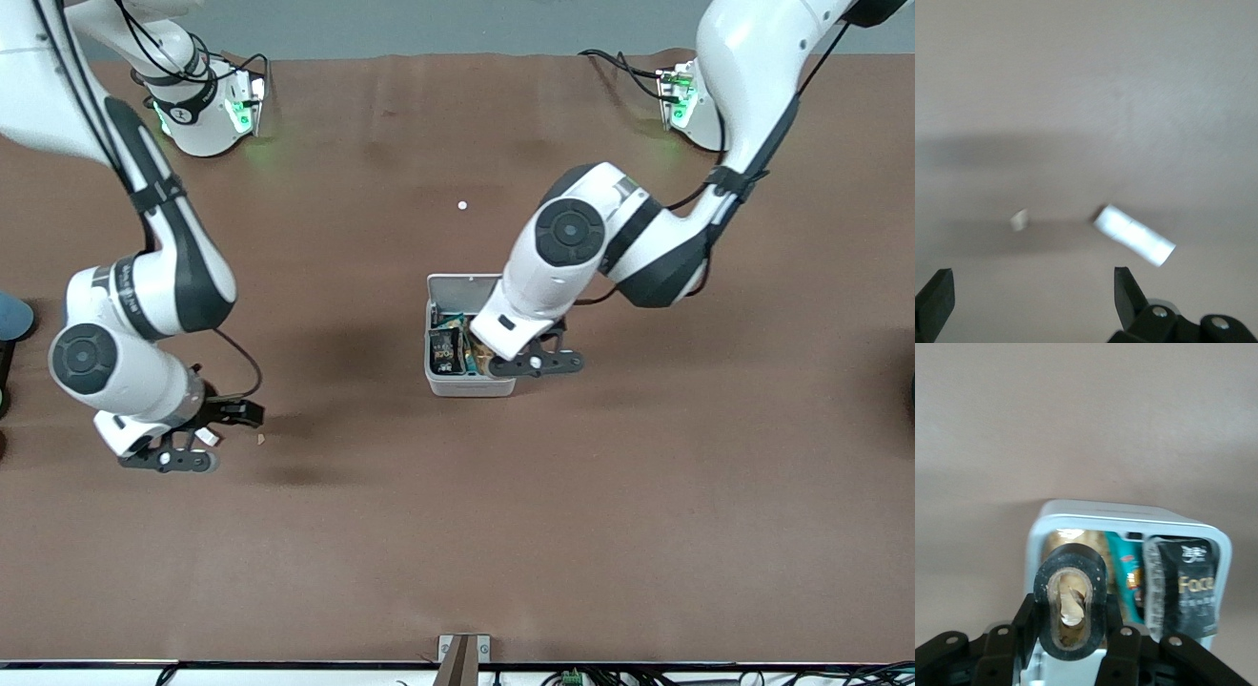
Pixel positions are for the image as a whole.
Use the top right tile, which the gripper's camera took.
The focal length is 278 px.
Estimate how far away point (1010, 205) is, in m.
0.254
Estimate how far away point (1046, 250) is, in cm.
25.9
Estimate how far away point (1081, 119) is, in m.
0.241
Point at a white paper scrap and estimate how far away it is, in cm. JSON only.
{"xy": [1134, 235], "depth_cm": 23.9}
